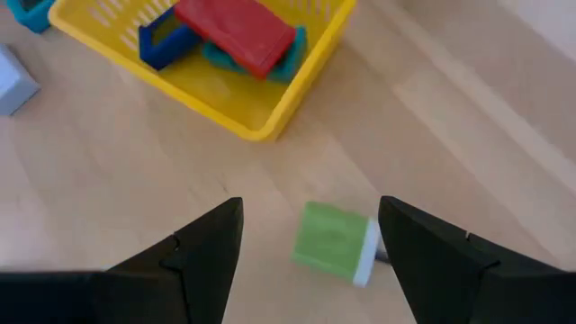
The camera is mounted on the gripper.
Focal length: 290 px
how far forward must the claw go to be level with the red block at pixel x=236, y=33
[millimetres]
86 millimetres
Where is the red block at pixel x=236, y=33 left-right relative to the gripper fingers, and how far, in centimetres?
Left: 4.0 centimetres
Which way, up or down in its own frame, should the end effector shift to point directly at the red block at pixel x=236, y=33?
Up
